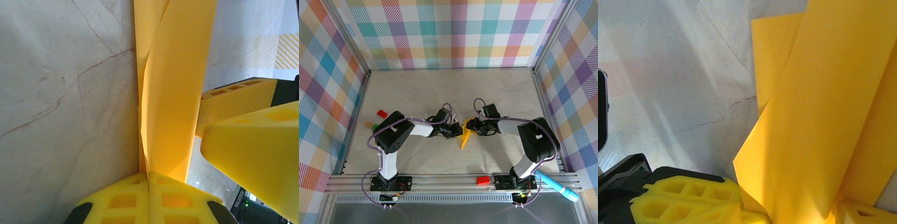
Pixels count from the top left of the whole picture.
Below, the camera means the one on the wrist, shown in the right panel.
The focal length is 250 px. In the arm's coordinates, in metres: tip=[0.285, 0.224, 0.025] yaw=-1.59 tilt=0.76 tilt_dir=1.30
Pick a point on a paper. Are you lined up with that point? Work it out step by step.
Paper: pixel (838, 107)
Spot straight below the gripper: (799, 207)
Gap right in the picture: about 0.015 m
Gap up in the picture: about 0.041 m
Picture right, in the arm's axes = (cos(yaw), sin(yaw)) = (cos(-1.59), sin(-1.59)) = (-0.019, -1.000)
Picture up, in the arm's axes = (-sin(yaw), cos(yaw)) = (1.000, -0.019)
Move = gap right * picture right + gap up * picture up = 0.015 * (-0.019, -1.000) + 0.041 * (1.000, -0.019) = (0.041, -0.016) m
Goal = tip + move = (0.285, 0.224) + (0.041, -0.016) = (0.326, 0.208) m
Length of the move = sqrt(0.041^2 + (-0.016)^2) = 0.044 m
Lined up (within 0.02 m)? 0.044 >= 0.02, so no
